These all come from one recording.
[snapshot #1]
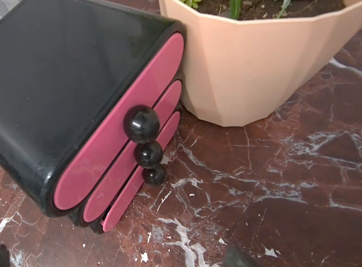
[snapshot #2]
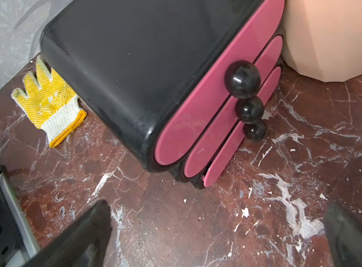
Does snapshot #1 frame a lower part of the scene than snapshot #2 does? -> No
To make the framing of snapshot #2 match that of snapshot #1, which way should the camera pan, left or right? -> Right
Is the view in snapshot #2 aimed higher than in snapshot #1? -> No
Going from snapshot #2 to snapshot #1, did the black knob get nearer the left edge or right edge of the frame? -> Left edge
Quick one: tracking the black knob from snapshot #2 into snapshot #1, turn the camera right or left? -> Left
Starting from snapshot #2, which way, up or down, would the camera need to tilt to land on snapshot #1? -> Up
